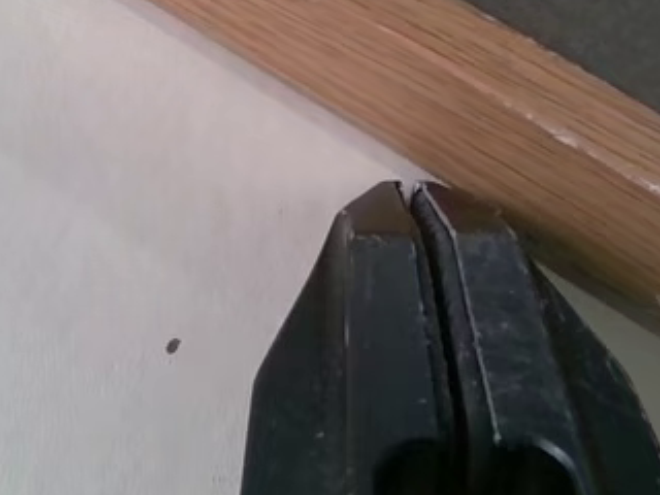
Q1. Who is nearer to the camera, the surface at (207,3) or the surface at (545,419)?
A1. The surface at (545,419).

Q2. Give me the depth of the surface at (341,3). No need to be exact.
A2. 9 cm.

Q3. How distant is the surface at (545,419) from the surface at (545,58)? No need to be exact.
A3. 4 cm.

Q4. For this image, determine the depth of the surface at (291,246). No need to be exact.
A4. 10 cm.

